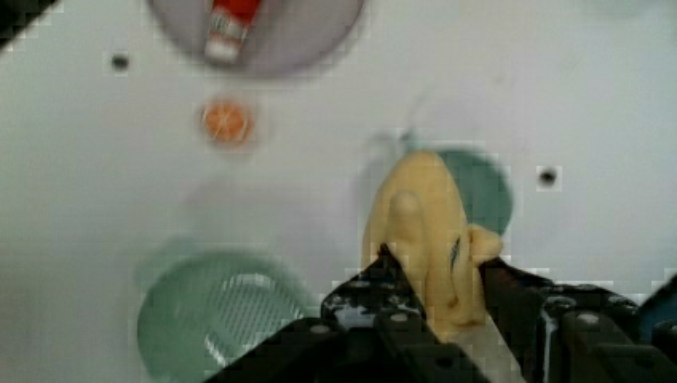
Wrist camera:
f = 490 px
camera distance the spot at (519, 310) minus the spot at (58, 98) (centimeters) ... -42.8
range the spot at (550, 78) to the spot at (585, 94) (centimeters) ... 4.3
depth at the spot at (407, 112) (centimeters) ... 56.9
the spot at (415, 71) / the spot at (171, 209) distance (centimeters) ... 32.5
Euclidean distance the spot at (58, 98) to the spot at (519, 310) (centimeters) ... 59.2
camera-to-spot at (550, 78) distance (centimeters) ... 56.6
